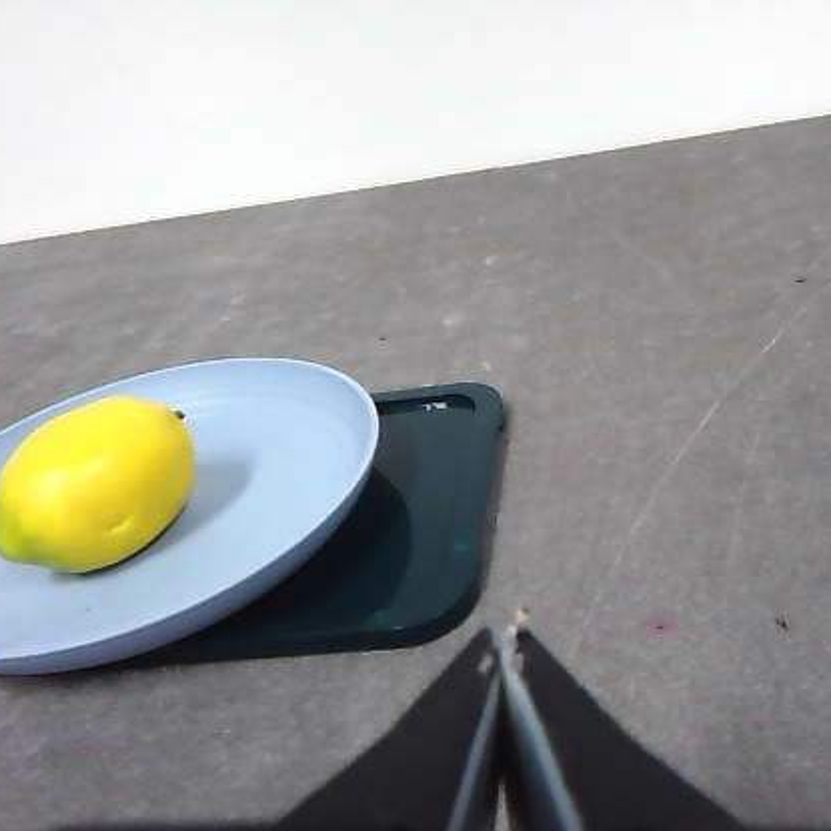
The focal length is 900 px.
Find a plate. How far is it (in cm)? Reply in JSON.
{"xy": [283, 429], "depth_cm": 40.1}
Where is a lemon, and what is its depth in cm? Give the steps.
Location: (97, 481)
Edge pixels: (64, 414), (118, 559)
Span in the image = √((118 - 64)² + (559 - 414)²) = 155 px
Actual span ≈ 5.7 cm
Depth = focal length × actual span / span in the image = 900 × 5.7 / 155 = 33.1 cm
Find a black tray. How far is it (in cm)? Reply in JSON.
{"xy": [395, 579], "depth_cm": 31.9}
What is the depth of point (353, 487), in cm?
32.4
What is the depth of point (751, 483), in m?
0.337
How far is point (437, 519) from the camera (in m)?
0.345
